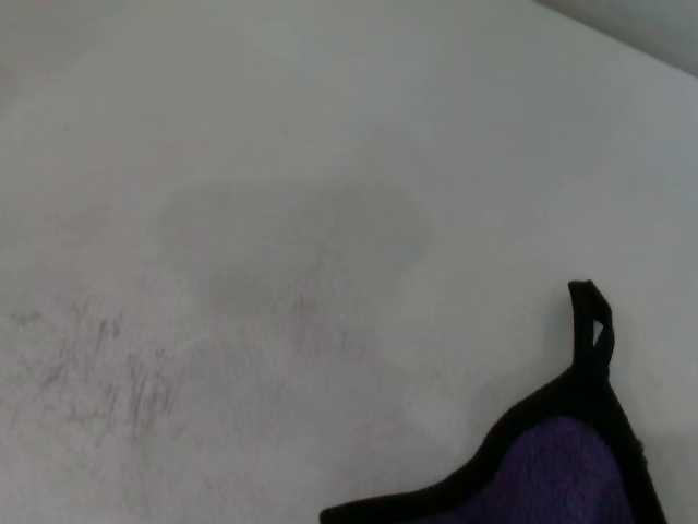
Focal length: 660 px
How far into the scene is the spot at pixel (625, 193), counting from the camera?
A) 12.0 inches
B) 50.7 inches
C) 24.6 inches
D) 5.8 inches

A

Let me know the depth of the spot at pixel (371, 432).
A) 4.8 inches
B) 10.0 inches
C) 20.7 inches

B

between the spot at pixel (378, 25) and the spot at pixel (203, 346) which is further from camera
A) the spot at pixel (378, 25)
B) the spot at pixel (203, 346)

A

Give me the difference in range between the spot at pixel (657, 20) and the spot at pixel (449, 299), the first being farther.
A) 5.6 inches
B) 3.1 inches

B

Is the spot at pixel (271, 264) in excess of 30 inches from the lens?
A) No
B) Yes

A

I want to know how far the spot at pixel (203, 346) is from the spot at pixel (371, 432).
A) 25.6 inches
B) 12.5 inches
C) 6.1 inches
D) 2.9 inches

D

